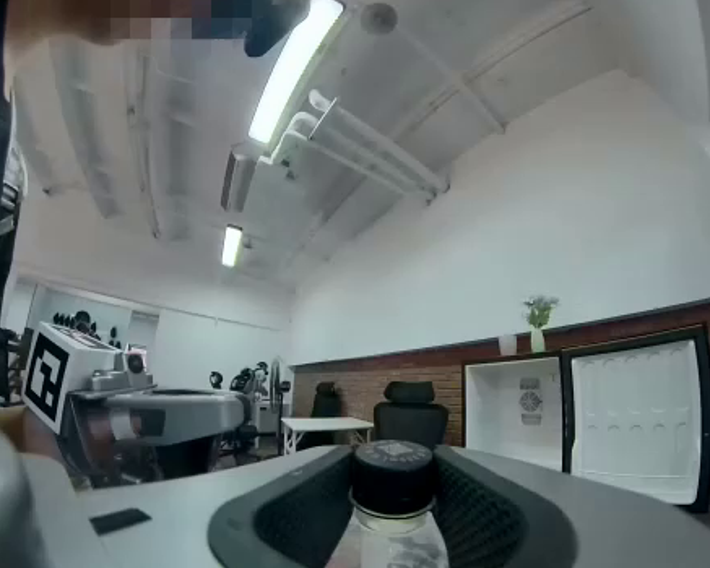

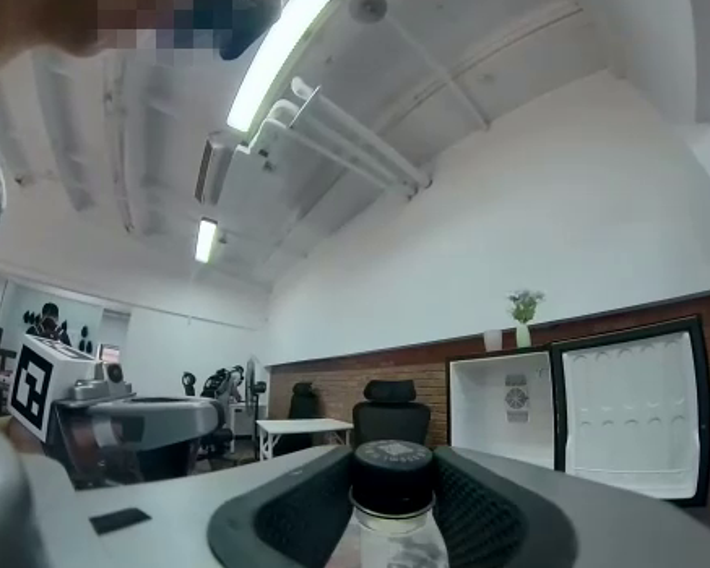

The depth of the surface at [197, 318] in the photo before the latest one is 4.34 meters.
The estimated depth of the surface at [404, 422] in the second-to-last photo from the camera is 1.44 meters.
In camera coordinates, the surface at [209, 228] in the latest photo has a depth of 3.05 meters.
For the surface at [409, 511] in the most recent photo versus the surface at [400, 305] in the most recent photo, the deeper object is the surface at [400, 305] in the most recent photo.
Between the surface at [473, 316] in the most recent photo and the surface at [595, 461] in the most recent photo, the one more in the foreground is the surface at [595, 461] in the most recent photo.
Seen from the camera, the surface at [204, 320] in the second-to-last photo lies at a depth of 4.39 meters.
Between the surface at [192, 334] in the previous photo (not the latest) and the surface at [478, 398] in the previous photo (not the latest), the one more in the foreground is the surface at [478, 398] in the previous photo (not the latest).
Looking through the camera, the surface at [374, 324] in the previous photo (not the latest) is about 2.47 meters away.
